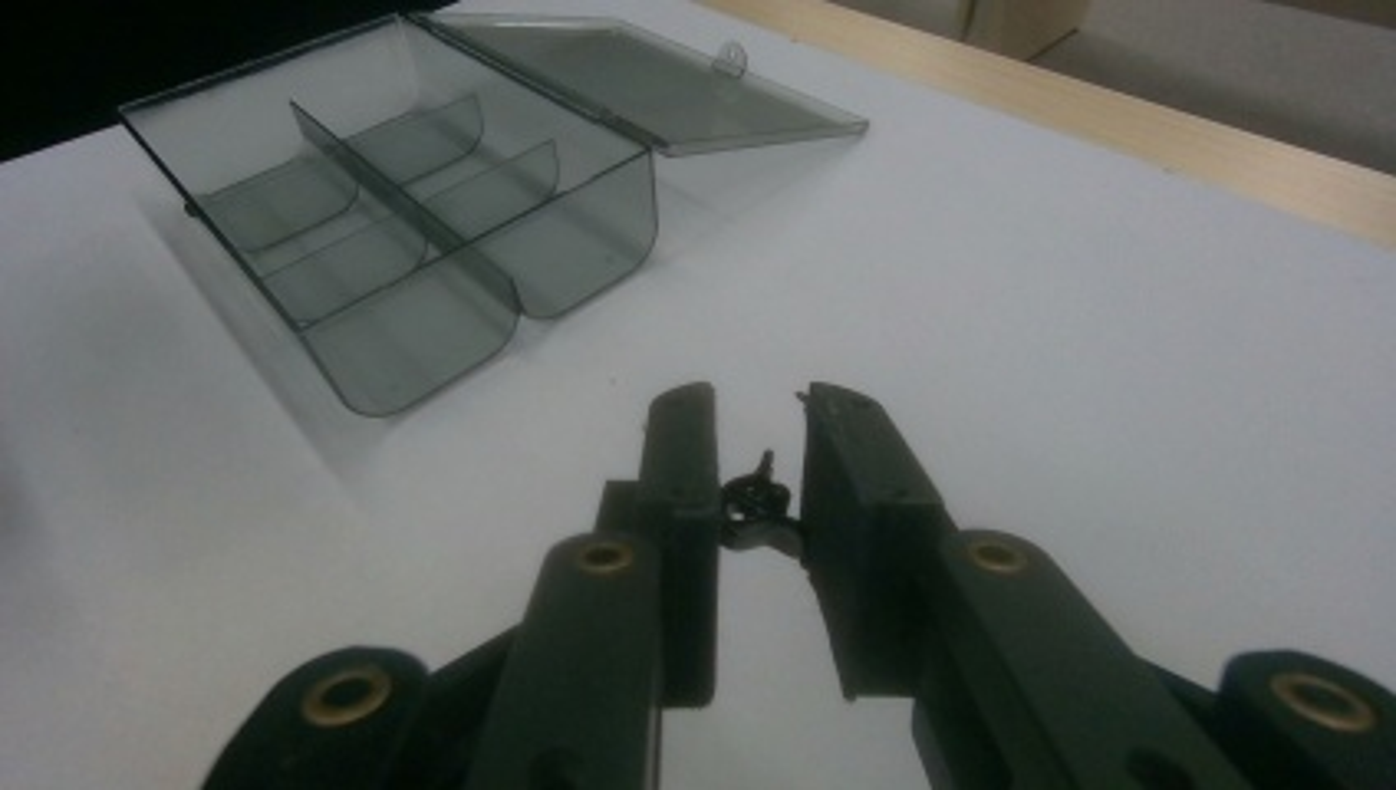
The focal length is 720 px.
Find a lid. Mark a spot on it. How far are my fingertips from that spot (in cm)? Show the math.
Where the fingertips would meet: pixel (753, 436), depth ≈ 11.2 cm
Lid: pixel (686, 100), depth ≈ 35.1 cm
Forward = object depth - fingertip depth = 35.1 - 11.2 = 23.9 cm
Right of the fingertips ≈ -1.4 cm
Down from the fingertips ≈ -15.1 cm
Total distance = sqrt(forward^2 + right^2 + down^2) = sqrt(23.9^2 + (-1.4)^2 + (-15.1)^2) = 28.3 cm
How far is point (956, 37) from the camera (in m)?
1.559
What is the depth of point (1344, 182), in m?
0.303
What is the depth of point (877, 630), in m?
0.075
